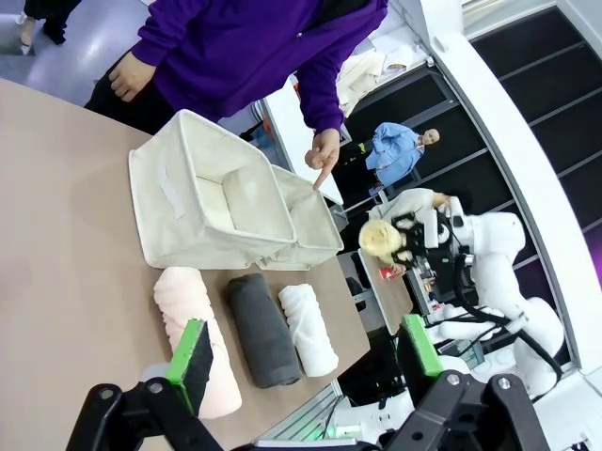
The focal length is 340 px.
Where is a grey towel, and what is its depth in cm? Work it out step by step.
Location: (270, 354)
Edges: (244, 276), (280, 384)
Size in pixels = sqrt((280 - 244)^2 + (384 - 276)^2) = 114 px
Actual size ≈ 19.9 cm
Depth = focal length * actual size / size in pixels = 340 * 19.9 / 114 = 59.4 cm
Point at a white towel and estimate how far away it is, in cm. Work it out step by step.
Location: (297, 298)
Edges: (292, 285), (324, 374)
Size in pixels = sqrt((324 - 292)^2 + (374 - 285)^2) = 95 px
Actual size ≈ 20.8 cm
Depth = focal length * actual size / size in pixels = 340 * 20.8 / 95 = 74.4 cm
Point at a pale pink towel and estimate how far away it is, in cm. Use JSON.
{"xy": [181, 290], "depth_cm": 43.9}
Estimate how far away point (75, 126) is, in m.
0.441
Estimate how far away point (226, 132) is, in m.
0.594
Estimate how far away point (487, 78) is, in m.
3.767
